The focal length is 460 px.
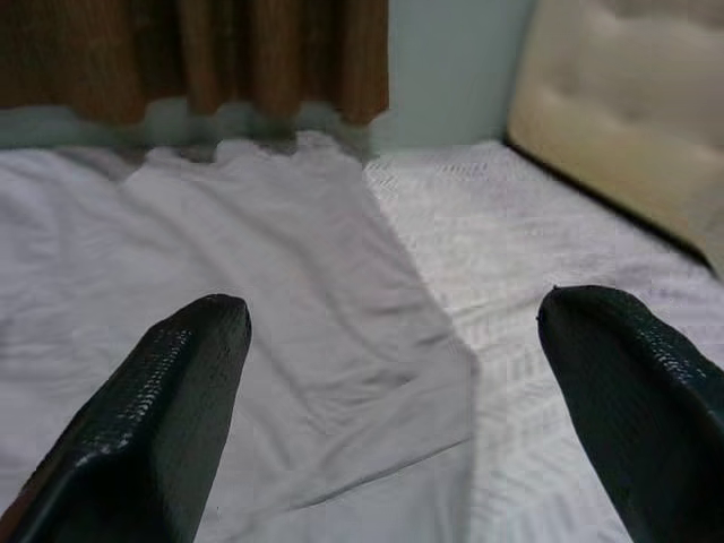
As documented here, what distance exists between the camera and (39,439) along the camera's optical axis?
369 millimetres

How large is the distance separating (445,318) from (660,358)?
1.541ft

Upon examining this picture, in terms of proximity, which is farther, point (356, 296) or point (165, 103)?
point (165, 103)

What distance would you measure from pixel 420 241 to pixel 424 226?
0.162 ft

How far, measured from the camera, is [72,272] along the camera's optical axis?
1.798 ft

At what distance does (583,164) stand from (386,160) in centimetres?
37.6

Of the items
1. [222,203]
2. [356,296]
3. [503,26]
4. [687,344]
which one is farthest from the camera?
[503,26]

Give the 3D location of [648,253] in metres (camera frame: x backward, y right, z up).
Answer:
(-0.708, 0.444, 0.028)

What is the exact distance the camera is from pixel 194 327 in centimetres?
7.8

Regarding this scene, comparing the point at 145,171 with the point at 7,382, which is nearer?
the point at 7,382

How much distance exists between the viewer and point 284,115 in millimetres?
806

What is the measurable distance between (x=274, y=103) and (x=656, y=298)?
2.178ft

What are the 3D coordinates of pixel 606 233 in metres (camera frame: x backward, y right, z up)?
(-0.756, 0.403, 0.063)

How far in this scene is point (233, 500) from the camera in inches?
13.21

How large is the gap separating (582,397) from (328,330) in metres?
0.420

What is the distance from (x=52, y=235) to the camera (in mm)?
599

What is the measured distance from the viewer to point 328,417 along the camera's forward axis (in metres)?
0.398

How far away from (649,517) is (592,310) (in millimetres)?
34

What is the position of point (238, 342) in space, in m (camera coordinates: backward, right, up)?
(-0.098, -0.027, -0.015)

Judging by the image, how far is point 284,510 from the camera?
305mm

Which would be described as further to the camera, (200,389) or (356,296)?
(356,296)

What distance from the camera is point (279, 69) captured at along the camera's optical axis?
76.0cm

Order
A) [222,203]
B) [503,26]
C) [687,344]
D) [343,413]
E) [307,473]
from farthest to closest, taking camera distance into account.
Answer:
1. [503,26]
2. [222,203]
3. [343,413]
4. [307,473]
5. [687,344]
